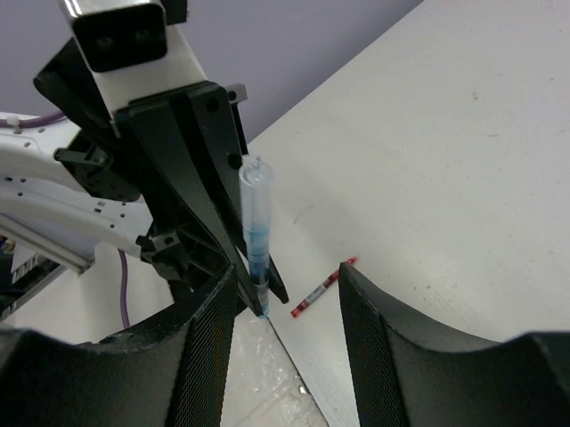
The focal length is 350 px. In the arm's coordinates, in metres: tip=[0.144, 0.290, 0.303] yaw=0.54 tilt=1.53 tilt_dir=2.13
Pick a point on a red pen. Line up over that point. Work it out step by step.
Red pen: pixel (312, 298)
Going straight down, the gripper lands at: (288, 261)
Gap right in the image ≈ -0.114 m (measured parallel to the ground, though from here the point appears right of the landing spot)
Gap up in the image ≈ 0.125 m (measured parallel to the ground, though from here the point appears below the landing spot)
Image right, in the arm's axes = (cos(yaw), sin(yaw)) = (cos(0.54), sin(0.54)) = (0.858, 0.514)
Image up, in the arm's axes = (-sin(yaw), cos(yaw)) = (-0.514, 0.858)
Move = gap right · image right + gap up · image up = -0.114 · (0.858, 0.514) + 0.125 · (-0.514, 0.858) = (-0.162, 0.049) m
Target = tip + move = (0.144, 0.290) + (-0.162, 0.049) = (-0.018, 0.339) m
Distance to move = √((-0.162)² + 0.049²) = 0.169 m
Already lined up (within 0.02 m)? 0.169 ≥ 0.02, so no
